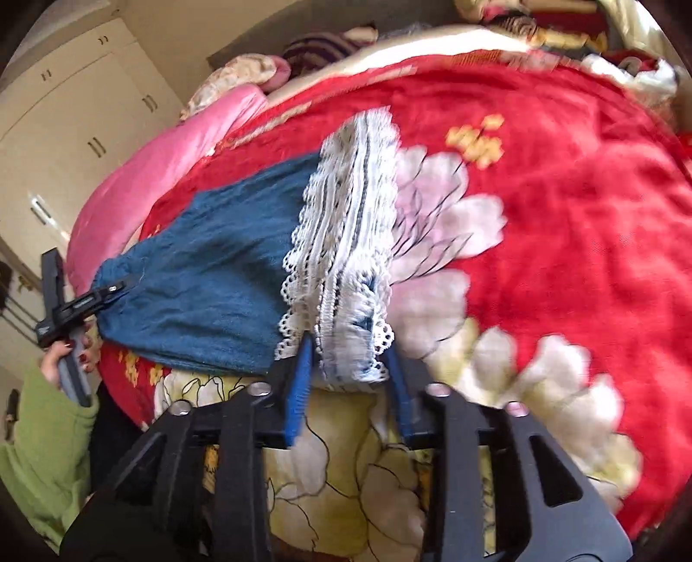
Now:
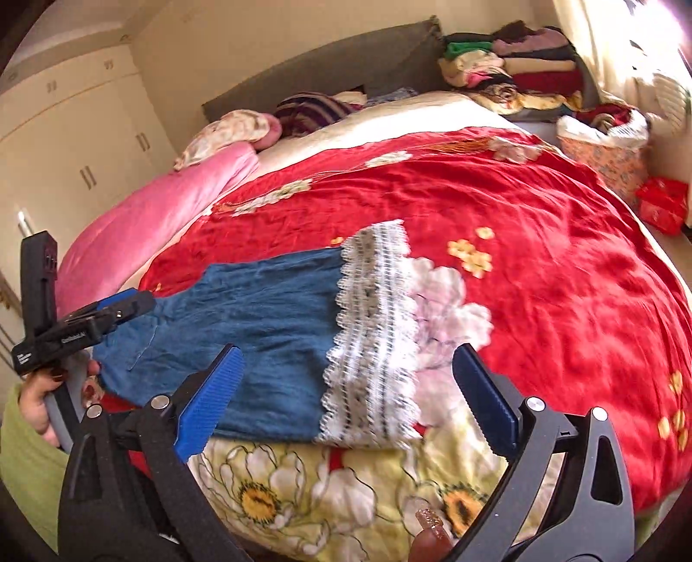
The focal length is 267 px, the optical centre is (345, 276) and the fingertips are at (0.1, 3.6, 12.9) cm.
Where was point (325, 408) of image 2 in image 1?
[281, 333]
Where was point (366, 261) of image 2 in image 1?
[345, 152]
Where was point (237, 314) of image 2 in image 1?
[211, 234]
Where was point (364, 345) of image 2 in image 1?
[325, 244]
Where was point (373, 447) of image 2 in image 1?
[327, 386]
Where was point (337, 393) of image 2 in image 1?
[297, 313]
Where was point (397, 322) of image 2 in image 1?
[368, 208]
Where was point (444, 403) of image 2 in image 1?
[431, 329]
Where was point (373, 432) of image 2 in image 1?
[322, 368]
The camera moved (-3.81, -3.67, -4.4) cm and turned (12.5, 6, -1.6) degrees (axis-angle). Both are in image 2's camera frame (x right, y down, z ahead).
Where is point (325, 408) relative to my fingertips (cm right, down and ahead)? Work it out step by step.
Match in image 1: (281, 333)
Lens distortion: small
With the camera's turn undone = (281, 333) rotated by (-12.5, -6, 1.6) degrees = (242, 399)
Parallax in x = 242 - 325 = -83 px
Pixels from centre = 242 - 345 = -103 px
Depth = (focal length × move right - pixels from centre × move ahead) / parallax = (267 × (-3.81) - (-103) × (-4.4)) / (-83) = (-1017.27 - 453.2) / (-83) = -1470.47 / (-83) = 17.7 cm
Right of the camera ≈ -1.5 cm
Down from the camera ≈ 9.7 cm
Offset = (right, down, depth) - fingertips = (-1.5, 9.7, 17.7) - (0.1, 3.6, 12.9) = (-1.6, 6.1, 4.8) cm
Between the fingers? no
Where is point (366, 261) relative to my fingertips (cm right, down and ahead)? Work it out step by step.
Match in image 1: (345, 152)
Lens distortion: small
With the camera's turn undone = (345, 152) rotated by (-12.5, -6, 1.6) degrees = (320, 217)
Parallax in x = 320 - 366 = -46 px
Pixels from centre = 320 - 345 = -25 px
Depth = (focal length × move right - pixels from centre × move ahead) / parallax = (267 × (-3.81) - (-25) × (-4.4)) / (-46) = (-1017.27 - 110) / (-46) = -1127.27 / (-46) = 24.5 cm
Right of the camera = (x - centre x) × depth / focal length = (366 - 345) × 24.5 / 267 = 1.9 cm
Down from the camera = (y - centre y) × depth / focal length = (261 - 276) × 24.5 / 267 = -1.4 cm
Offset = (right, down, depth) - fingertips = (1.9, -1.4, 24.5) - (0.1, 3.6, 12.9) = (1.8, -5.0, 11.6) cm
Between the fingers? no
